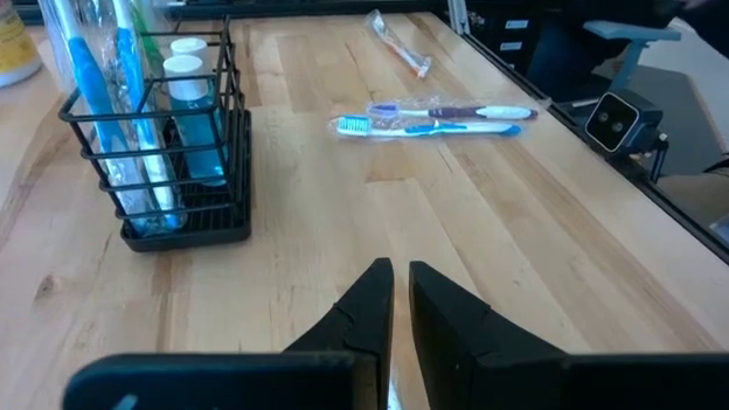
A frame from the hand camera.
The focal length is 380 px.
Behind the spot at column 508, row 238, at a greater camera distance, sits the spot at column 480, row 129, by 104 millimetres.
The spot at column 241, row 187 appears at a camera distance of 258 millimetres.
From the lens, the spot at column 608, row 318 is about 227 millimetres away.
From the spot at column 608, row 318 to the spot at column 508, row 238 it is 77 millimetres.
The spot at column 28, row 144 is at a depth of 331 millimetres.
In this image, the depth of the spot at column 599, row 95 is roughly 1225 millimetres.
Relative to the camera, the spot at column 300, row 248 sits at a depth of 258 millimetres.
